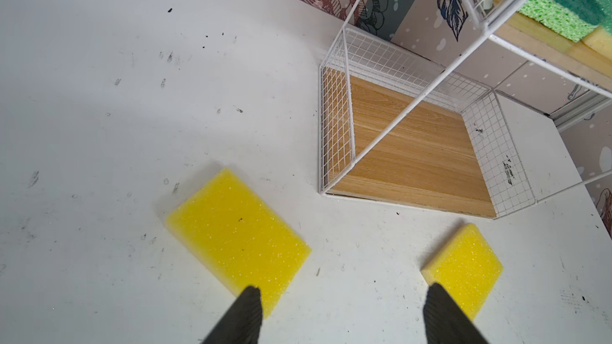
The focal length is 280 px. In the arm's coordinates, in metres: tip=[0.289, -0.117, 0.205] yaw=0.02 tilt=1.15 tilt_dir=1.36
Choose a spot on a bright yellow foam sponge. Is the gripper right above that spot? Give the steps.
Bright yellow foam sponge: at (223, 223)
Going straight down, the gripper lands at: (230, 334)
Error right in the image ~ -0.025 m
Error up in the image ~ 0.076 m
Image right, in the arm's axes = (cos(yaw), sin(yaw)) = (cos(0.02), sin(0.02)) = (1.000, 0.020)
Image up, in the arm's axes = (-sin(yaw), cos(yaw)) = (-0.020, 1.000)
Move = error right * image right + error up * image up = -0.025 * (1.000, 0.020) + 0.076 * (-0.020, 1.000) = (-0.027, 0.075) m
Goal = tip + move = (0.289, -0.117) + (-0.027, 0.075) = (0.262, -0.042) m
Distance to move = sqrt((-0.027)**2 + 0.075**2) = 0.080 m
Lined up (within 0.02 m)? 0.080 >= 0.02, so no
